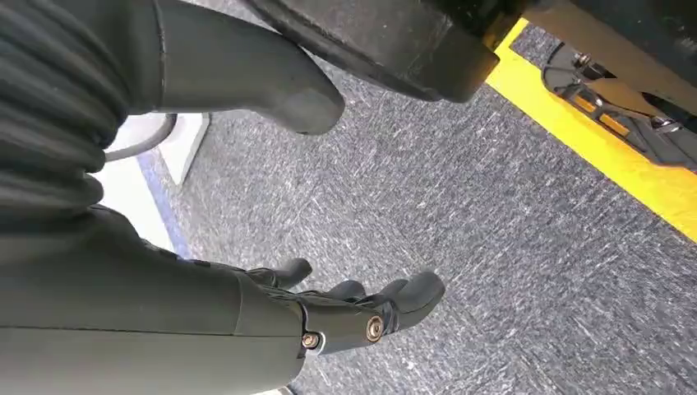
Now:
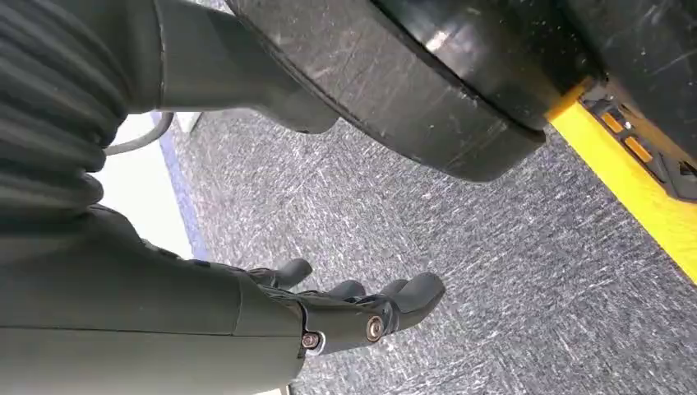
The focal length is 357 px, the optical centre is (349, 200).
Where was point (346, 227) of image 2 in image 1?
[347, 250]
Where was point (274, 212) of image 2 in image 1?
[275, 247]
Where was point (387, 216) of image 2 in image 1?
[386, 232]
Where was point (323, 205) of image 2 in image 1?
[322, 232]
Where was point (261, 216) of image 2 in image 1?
[262, 254]
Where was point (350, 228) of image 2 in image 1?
[352, 250]
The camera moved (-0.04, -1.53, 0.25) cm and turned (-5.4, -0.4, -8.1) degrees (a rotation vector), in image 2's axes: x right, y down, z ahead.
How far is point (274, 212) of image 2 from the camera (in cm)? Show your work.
Match in image 1: (275, 247)
Lens distortion: small
Without the rotation = (275, 247) rotated by (5.4, 0.4, 8.1) degrees = (275, 203)
Disparity in y = 203 - 212 = -9 px, too small to triangulate
Estimated depth: about 62.1 cm
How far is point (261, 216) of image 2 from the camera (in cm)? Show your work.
Match in image 1: (262, 254)
Lens distortion: small
Without the rotation = (262, 254) rotated by (5.4, 0.4, 8.1) degrees = (261, 208)
Disparity in y = 208 - 216 = -8 px, too small to triangulate
Estimated depth: about 65.7 cm
